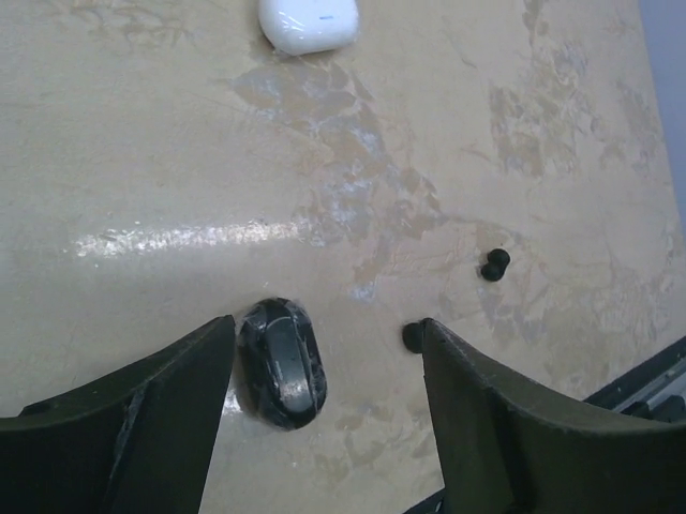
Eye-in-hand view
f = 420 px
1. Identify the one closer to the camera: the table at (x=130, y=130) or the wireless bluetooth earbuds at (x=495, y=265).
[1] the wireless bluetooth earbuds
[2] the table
2
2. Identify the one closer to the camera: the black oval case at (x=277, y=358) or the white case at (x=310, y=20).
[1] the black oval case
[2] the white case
1
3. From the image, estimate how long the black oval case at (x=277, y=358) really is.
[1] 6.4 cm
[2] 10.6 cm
1
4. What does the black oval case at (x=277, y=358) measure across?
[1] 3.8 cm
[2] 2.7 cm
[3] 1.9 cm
1
